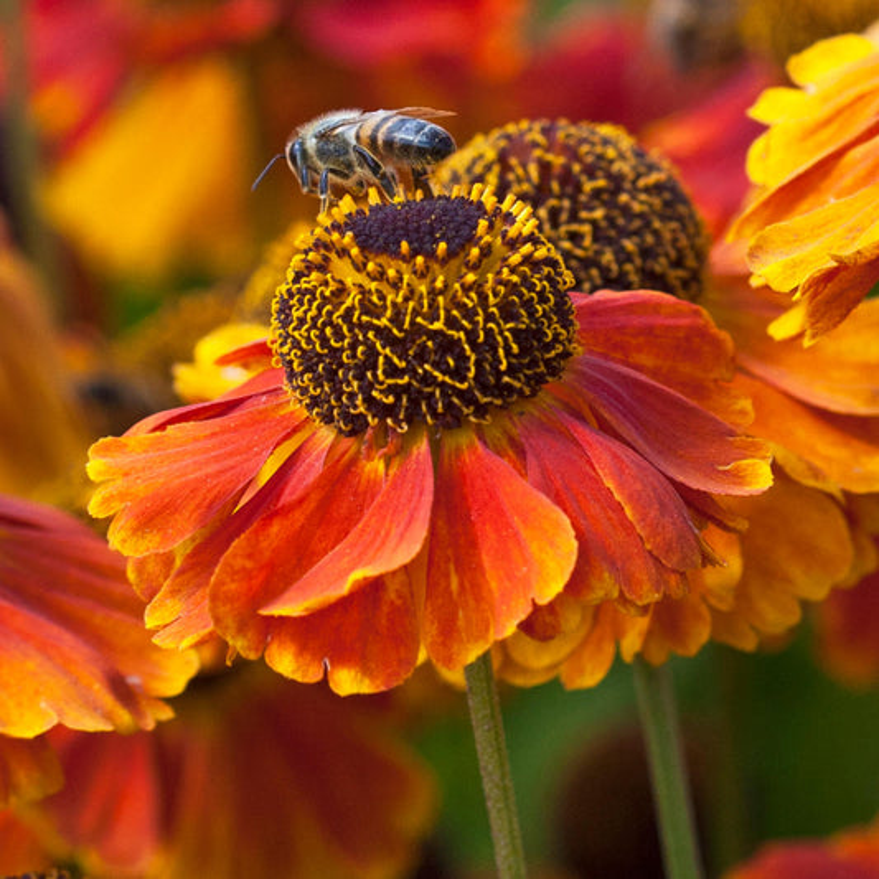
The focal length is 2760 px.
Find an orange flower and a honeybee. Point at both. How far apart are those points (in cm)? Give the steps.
Orange flower: pixel (431, 451), depth ≈ 18.6 cm
Honeybee: pixel (366, 152), depth ≈ 19.9 cm
Gap across the image ≈ 2.2 cm
Depth gap = 19.9 - 18.6 = 1.3 cm
Total distance = sqrt(gap across the image^2 + depth gap^2) = sqrt(2.2^2 + 1.3^2) = 2.6 cm
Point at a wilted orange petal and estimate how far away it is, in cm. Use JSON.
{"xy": [487, 553], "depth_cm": 17.6}
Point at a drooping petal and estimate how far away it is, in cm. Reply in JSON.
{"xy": [332, 573], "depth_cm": 17.4}
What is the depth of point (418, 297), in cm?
18.7
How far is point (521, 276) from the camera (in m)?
0.188
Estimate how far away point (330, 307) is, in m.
0.189
